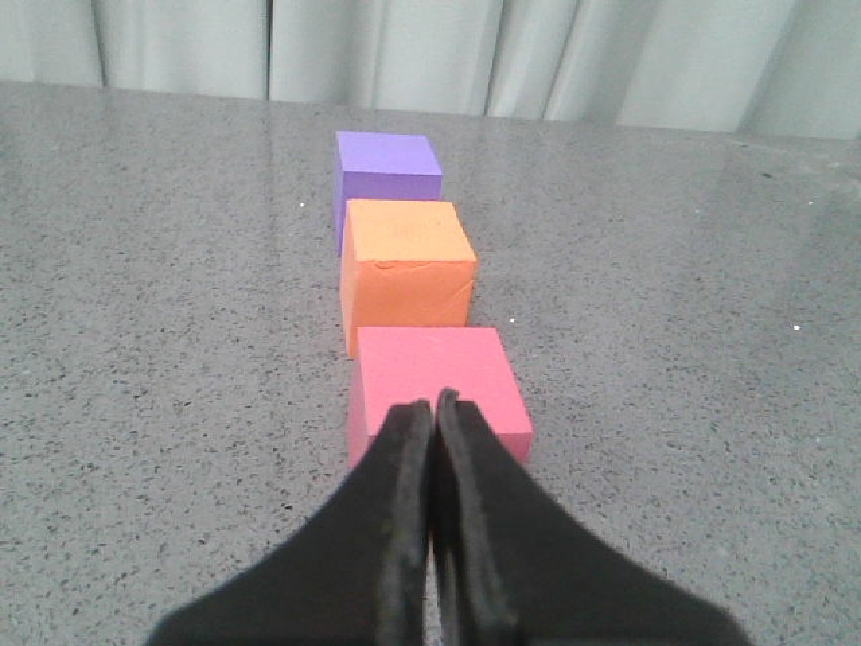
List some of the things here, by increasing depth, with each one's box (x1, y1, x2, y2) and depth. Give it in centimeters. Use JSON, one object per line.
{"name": "pink block", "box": [347, 327, 533, 466], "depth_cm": 25.1}
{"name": "orange block", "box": [340, 199, 478, 357], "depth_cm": 30.9}
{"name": "purple block", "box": [334, 131, 443, 254], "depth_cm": 39.4}

